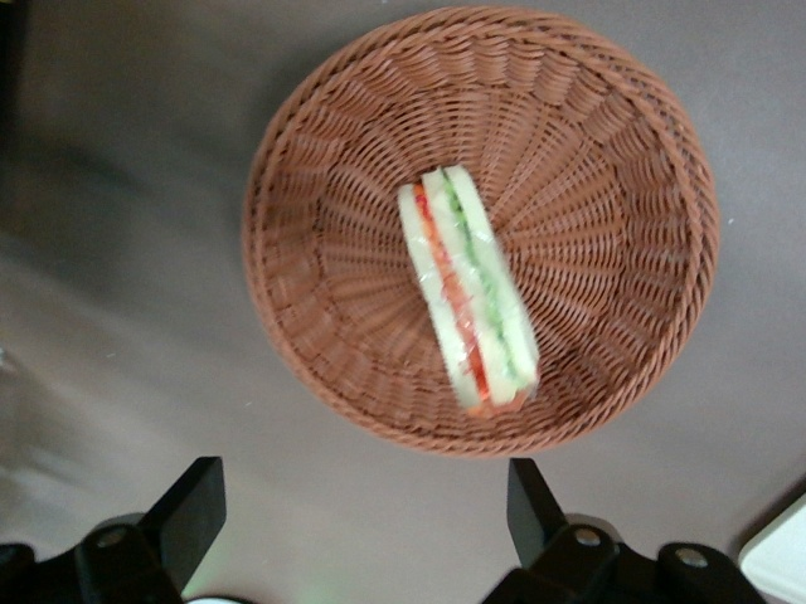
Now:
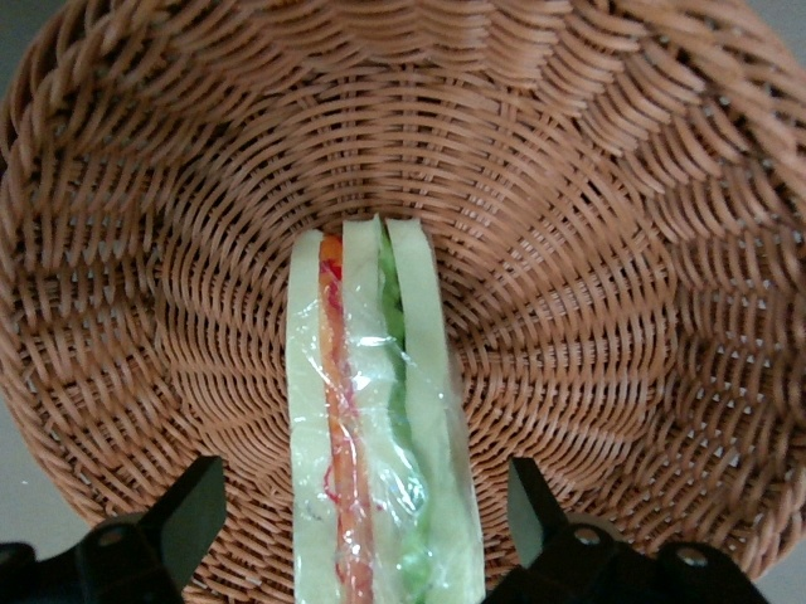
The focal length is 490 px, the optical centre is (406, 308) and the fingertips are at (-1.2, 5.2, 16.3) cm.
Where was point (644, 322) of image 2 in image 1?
[601, 194]
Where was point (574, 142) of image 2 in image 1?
[534, 104]
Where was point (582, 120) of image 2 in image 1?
[534, 92]
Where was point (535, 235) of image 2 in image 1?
[525, 159]
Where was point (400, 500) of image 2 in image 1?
[480, 288]
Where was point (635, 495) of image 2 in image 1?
[626, 304]
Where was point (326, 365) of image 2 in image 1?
[429, 242]
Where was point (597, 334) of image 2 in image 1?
[575, 207]
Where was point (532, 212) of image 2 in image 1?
[520, 147]
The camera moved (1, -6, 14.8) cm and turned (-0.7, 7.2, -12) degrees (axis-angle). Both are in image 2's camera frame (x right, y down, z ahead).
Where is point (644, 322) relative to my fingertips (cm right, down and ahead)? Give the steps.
Same point in image 1: (601, 194)
Lens distortion: small
With the camera's turn undone = (601, 194) rotated by (0.7, -7.2, 12) degrees = (552, 228)
Shift in y = 228 − 322 = -94 px
Pixels from centre = 228 − 308 = -80 px
Depth = (focal length × move down − pixels from centre × move ahead) / shift = (490 × (-6) − (-80) × 14.8) / (-94) = (-2940 − (-1184)) / (-94) = -1756 / (-94) = 18.7 cm
Right of the camera = (x − centre x) × depth / focal length = (644 − 406) × 18.7 / 490 = 9.1 cm
Down from the camera = (y − centre y) × depth / focal length = (322 − 308) × 18.7 / 490 = 0.5 cm
From the fingertips = (right, down, depth) − fingertips = (9.1, 0.5, 18.7) − (-1.2, 5.2, 16.3) = (10.3, -4.7, 2.4) cm
Is that point where the fingertips would close? no
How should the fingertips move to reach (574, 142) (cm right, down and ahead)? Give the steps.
Same point in image 1: (534, 104)
Lens distortion: small
With the camera's turn undone = (534, 104) rotated by (0.7, -7.2, 12) degrees = (510, 127)
Shift in x = 510 − 574 = -64 px
Pixels from centre = 510 − 406 = 104 px
Depth = (focal length × move right − pixels from centre × move ahead) / shift = (490 × 1 − 104 × 14.8) / (-64) = (490 − 1539.2) / (-64) = -1049.2 / (-64) = 16.4 cm
Right of the camera = (x − centre x) × depth / focal length = (574 − 406) × 16.4 / 490 = 5.6 cm
Down from the camera = (y − centre y) × depth / focal length = (142 − 308) × 16.4 / 490 = -5.6 cm
From the fingertips = (right, down, depth) − fingertips = (5.6, -5.6, 16.4) − (-1.2, 5.2, 16.3) = (6.8, -10.8, 0.1) cm
Is that point where the fingertips would close? no
